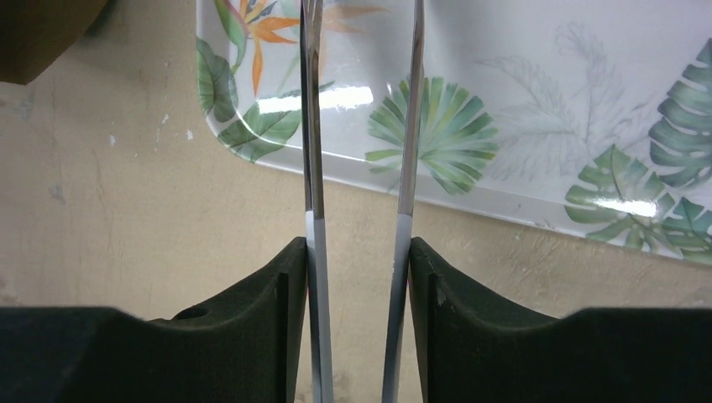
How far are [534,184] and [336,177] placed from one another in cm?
10.9

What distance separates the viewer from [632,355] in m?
0.032

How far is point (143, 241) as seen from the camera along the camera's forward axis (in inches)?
11.38

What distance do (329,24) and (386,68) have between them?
0.133ft

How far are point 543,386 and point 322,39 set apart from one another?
0.201m

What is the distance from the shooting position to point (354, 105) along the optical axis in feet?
0.683

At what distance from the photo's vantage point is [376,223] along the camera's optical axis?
230 mm

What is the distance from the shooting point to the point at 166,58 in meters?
0.240

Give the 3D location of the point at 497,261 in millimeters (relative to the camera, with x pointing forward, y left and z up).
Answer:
(215, -80, -33)

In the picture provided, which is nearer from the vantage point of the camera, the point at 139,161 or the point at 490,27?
the point at 490,27

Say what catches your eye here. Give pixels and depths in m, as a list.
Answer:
- tray (537, 109): 0.181 m

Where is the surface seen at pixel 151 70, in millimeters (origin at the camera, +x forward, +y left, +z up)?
(245, 144, 92)

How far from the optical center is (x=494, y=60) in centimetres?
18.1

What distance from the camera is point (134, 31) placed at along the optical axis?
0.241 metres

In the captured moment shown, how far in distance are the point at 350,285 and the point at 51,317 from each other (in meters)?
0.218

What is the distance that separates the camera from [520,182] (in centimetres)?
19.3

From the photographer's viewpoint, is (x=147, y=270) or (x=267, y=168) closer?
(x=267, y=168)

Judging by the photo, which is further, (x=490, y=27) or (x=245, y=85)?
(x=245, y=85)
